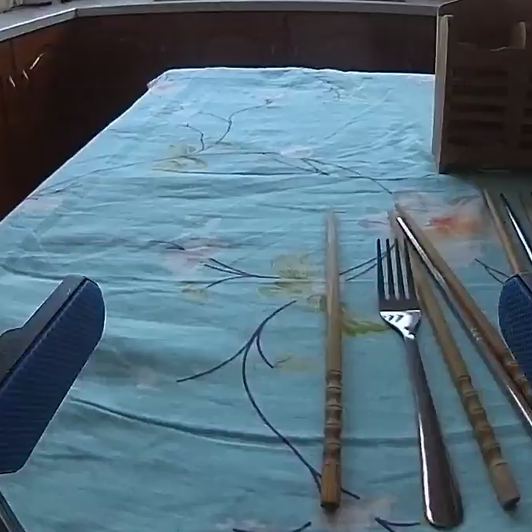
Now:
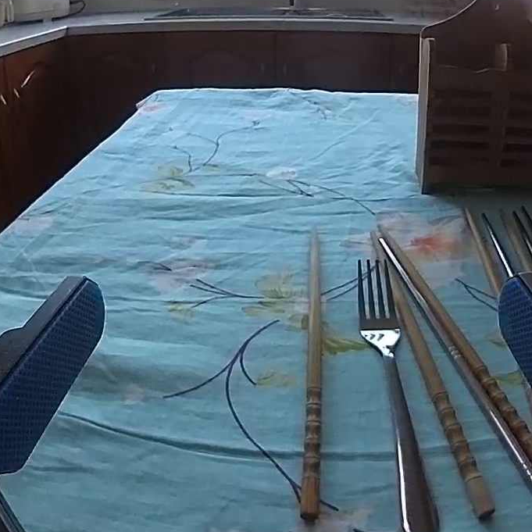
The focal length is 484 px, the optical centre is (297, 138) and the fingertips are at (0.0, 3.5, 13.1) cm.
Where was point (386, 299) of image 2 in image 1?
[405, 279]
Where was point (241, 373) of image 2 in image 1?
[258, 355]
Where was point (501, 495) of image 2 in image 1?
[526, 483]
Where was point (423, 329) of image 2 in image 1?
[444, 310]
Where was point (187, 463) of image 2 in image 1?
[203, 451]
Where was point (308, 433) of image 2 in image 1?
[328, 418]
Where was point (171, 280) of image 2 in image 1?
[184, 260]
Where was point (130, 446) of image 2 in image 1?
[144, 433]
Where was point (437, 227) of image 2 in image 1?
[455, 207]
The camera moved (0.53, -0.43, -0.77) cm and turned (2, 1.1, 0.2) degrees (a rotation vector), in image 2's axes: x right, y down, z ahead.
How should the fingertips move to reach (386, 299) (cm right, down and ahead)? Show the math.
In image 1: (405, 279)
Lens distortion: too large to triangulate
Depth by eye: about 27.8 cm
Right of the camera: about 5.4 cm
Down from the camera: about 9.7 cm
From the fingertips = (right, down, depth) - fingertips = (5.4, 9.7, 27.8) - (0.0, 3.5, 13.1) = (5.4, 6.2, 14.7) cm
Would the fingertips close on that exact spot? no
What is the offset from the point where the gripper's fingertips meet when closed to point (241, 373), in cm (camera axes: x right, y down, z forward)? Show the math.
In image 1: (258, 355)
Lens distortion: too large to triangulate
Depth by eye: about 22.0 cm
Right of the camera: about -2.8 cm
Down from the camera: about 11.7 cm
From the fingertips = (right, down, depth) - fingertips = (-2.8, 11.7, 22.0) - (0.0, 3.5, 13.1) = (-2.8, 8.2, 8.9) cm
Would the fingertips close on that exact spot? no
